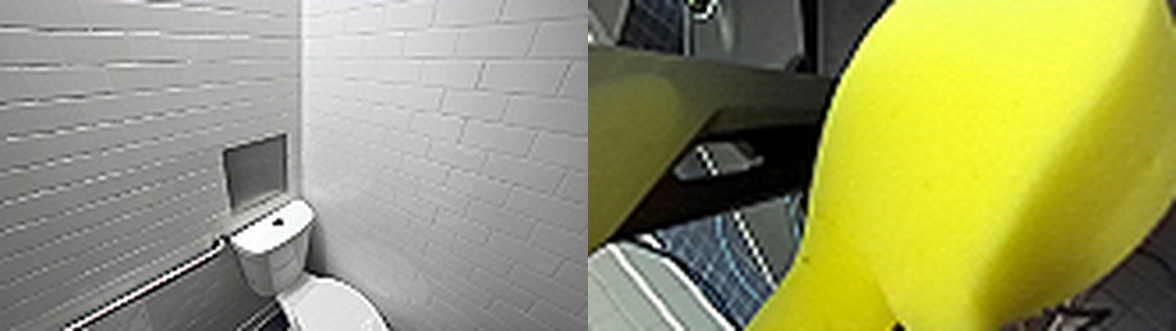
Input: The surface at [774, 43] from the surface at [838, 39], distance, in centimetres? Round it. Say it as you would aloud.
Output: Nine centimetres
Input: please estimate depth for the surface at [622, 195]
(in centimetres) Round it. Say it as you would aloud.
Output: Fourteen centimetres
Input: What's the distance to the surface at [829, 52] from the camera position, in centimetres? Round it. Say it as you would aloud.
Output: Fifty-four centimetres
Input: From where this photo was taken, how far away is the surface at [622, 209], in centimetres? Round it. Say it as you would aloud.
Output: Fourteen centimetres
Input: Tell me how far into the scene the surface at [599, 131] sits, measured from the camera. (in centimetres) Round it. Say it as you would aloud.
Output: Thirteen centimetres
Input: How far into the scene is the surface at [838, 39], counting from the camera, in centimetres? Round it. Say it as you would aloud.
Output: Fifty-four centimetres
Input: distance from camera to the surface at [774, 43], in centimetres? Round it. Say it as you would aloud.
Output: Fifty-four centimetres
